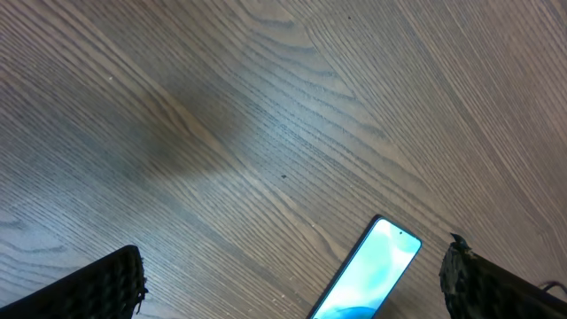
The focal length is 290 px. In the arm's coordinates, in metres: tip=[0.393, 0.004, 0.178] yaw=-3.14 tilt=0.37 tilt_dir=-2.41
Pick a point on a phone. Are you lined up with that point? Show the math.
Phone: at (381, 256)
Spot straight below the gripper: (228, 154)
Offset right in the image ≈ 0.171 m
Offset up in the image ≈ -0.126 m
Image right, in the arm's axes = (cos(yaw), sin(yaw)) = (cos(-3.14), sin(-3.14)) = (-1.000, -0.002)
Image up, in the arm's axes = (-sin(yaw), cos(yaw)) = (0.002, -1.000)
Move = offset right * image right + offset up * image up = 0.171 * (-1.000, -0.002) + (-0.126) * (0.002, -1.000) = (-0.171, 0.126) m
Goal = tip + move = (0.393, 0.004) + (-0.171, 0.126) = (0.222, 0.130) m
Distance to move = sqrt((-0.171)^2 + 0.126^2) = 0.212 m
Lined up (within 0.02 m)? 0.212 >= 0.02, so no
